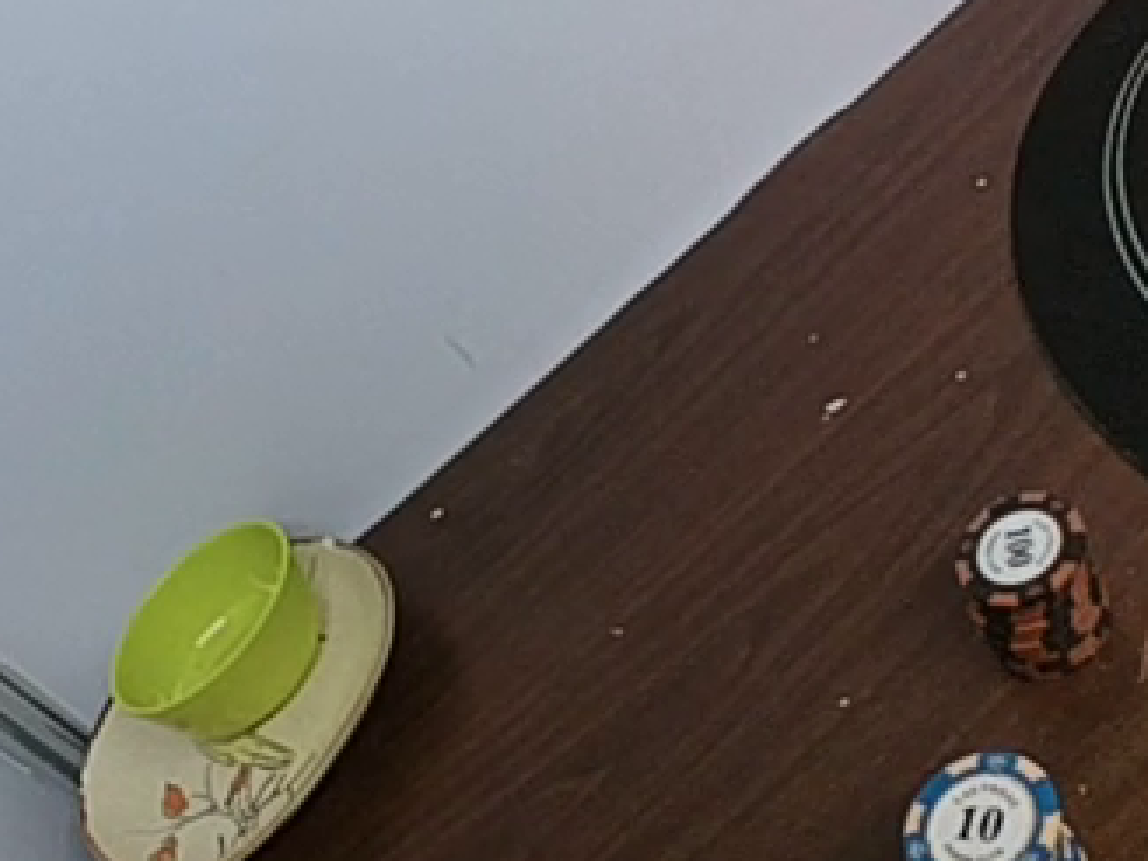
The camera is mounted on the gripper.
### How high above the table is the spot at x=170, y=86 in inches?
9.4 inches

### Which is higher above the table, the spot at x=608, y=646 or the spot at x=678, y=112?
the spot at x=678, y=112

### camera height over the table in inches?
12.3 inches

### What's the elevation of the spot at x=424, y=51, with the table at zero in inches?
6.8 inches

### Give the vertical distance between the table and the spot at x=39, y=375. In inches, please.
7.0 inches

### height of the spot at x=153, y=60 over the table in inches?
10.0 inches

